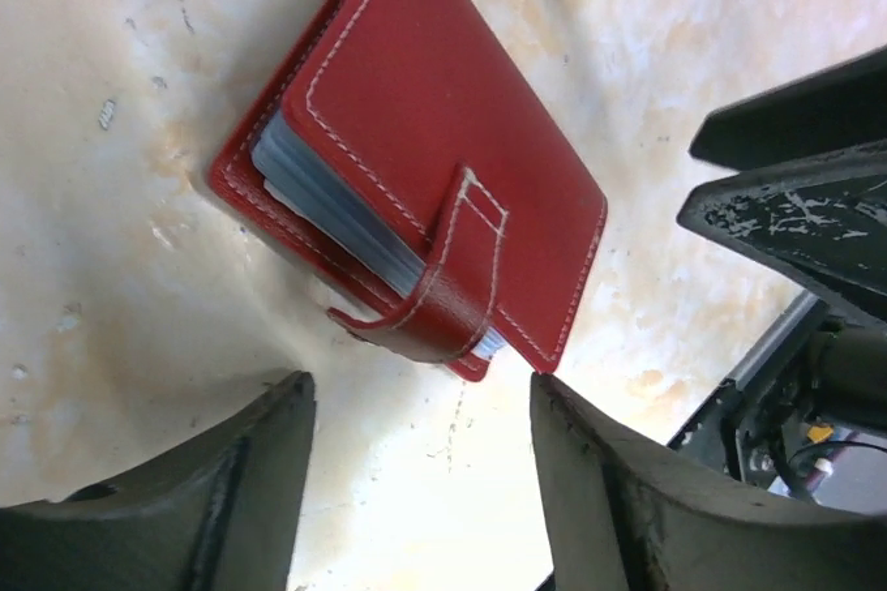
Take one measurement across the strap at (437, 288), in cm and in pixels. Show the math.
True span ≈ 4.5 cm
Edges: (385, 346), (506, 214)
Span in the image = √((506 - 385)² + (346 - 214)²) = 179 px
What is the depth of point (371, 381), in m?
0.17
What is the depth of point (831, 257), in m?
0.13
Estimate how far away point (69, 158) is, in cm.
11.3
